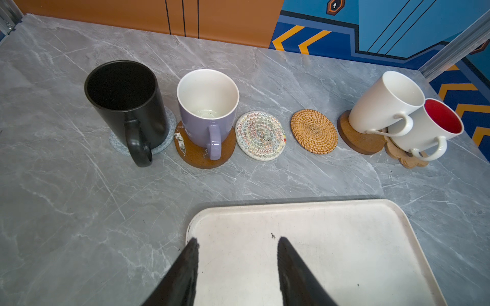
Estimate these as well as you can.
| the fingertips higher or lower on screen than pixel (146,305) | higher |
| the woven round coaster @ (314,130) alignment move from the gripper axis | 16.7 centimeters right and 4.4 centimeters down |
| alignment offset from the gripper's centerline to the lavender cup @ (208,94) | 4.8 centimeters left and 3.4 centimeters up |
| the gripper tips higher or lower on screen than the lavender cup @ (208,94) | lower |
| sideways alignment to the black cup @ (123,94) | 17.4 centimeters left |
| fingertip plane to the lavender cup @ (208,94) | 24.1 centimeters |
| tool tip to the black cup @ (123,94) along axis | 21.3 centimeters |
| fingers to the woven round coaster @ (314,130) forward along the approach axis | 28.7 centimeters |
